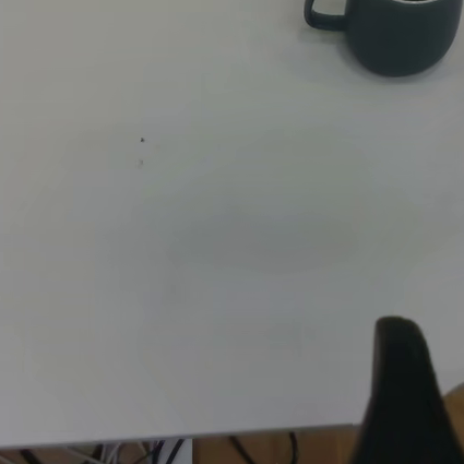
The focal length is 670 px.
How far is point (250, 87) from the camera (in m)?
0.58
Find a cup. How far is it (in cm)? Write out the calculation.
Pixel: (400, 21)
Endpoints: (305, 9), (461, 9)
Size in pixels = 461 - 305 = 156 px
Actual size: about 13.4 cm
Distance = focal length * actual size / size in pixels = 670 * 13.4 / 156 = 57.6 cm
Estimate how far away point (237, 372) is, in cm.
47.6
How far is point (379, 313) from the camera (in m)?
0.49
